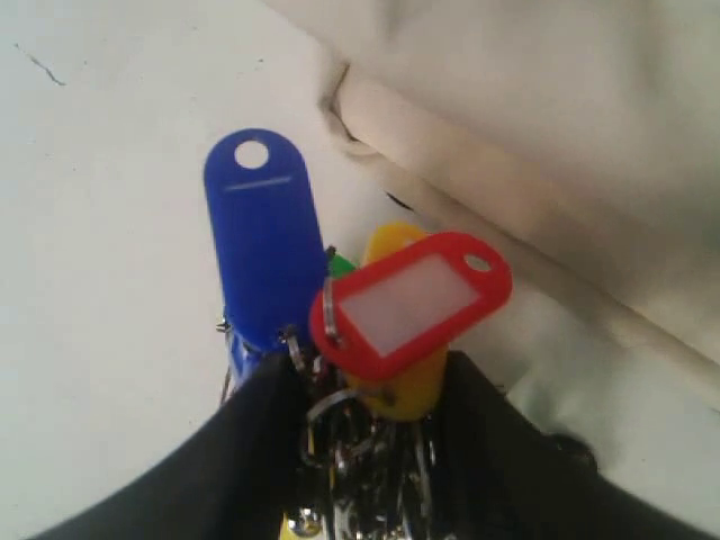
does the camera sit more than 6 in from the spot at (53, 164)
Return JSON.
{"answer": true}
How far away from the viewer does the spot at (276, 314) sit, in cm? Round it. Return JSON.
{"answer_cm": 11}
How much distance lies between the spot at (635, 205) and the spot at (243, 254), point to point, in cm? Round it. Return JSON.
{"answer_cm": 12}
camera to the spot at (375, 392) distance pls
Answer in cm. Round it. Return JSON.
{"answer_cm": 10}
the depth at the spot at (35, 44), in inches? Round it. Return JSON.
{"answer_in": 12}
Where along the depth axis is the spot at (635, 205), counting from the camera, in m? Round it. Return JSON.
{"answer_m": 0.17}
